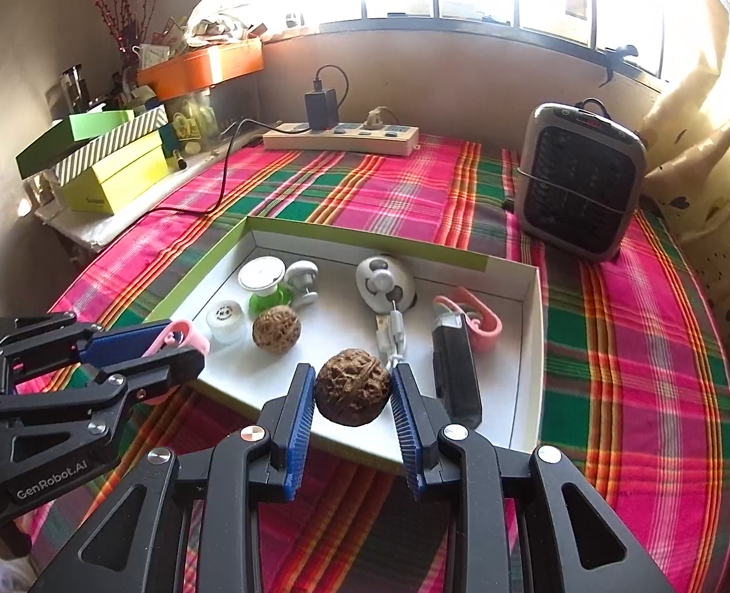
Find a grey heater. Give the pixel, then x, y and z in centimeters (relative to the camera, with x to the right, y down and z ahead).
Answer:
(580, 179), at (18.4, -9.7, 20.8)

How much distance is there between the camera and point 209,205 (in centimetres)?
35.0

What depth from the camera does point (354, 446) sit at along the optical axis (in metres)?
0.123

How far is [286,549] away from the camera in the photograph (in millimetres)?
117

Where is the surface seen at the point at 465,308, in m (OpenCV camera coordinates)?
(0.067, 0.008, 0.202)

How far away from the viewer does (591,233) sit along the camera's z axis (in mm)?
225

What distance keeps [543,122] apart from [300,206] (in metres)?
0.258

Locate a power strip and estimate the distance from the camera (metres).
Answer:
(342, 136), 0.429 metres

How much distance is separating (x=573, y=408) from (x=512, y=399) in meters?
0.046

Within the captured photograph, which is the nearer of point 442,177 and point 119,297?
point 119,297

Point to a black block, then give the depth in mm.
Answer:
(454, 376), 155 mm

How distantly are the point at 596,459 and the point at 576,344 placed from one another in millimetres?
88

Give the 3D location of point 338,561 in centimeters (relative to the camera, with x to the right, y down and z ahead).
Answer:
(-1.1, 13.0, 11.4)

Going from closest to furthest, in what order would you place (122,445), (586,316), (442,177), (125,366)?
(125,366) < (122,445) < (586,316) < (442,177)

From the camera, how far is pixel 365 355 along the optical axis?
0.389ft

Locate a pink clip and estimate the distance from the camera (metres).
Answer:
[479, 321], 0.194 metres

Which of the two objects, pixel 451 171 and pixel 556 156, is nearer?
pixel 556 156

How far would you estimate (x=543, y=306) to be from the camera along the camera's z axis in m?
0.219

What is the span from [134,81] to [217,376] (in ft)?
2.696

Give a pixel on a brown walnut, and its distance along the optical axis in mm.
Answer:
(350, 394), 107 mm

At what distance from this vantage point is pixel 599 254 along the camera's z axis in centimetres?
23.0

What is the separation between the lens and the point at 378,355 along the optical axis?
0.196m
